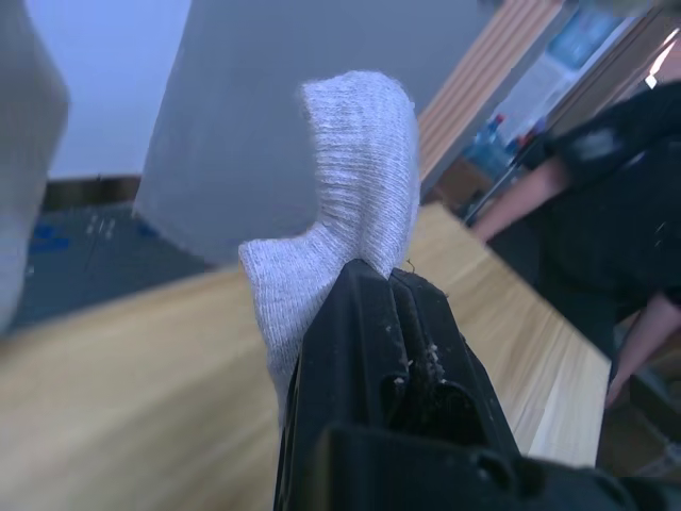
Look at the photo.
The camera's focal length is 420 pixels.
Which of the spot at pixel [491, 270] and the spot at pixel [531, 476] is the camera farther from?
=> the spot at pixel [491, 270]
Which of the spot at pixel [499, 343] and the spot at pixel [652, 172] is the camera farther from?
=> the spot at pixel [652, 172]
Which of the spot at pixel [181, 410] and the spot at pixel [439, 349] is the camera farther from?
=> the spot at pixel [181, 410]
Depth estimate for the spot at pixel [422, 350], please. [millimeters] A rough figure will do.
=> 66 millimeters
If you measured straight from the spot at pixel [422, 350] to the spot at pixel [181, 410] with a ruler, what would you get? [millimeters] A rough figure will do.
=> 211 millimeters
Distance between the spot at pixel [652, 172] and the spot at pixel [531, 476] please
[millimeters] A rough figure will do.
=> 1025 millimeters
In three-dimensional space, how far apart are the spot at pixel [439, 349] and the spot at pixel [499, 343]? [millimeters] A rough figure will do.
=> 374 millimeters
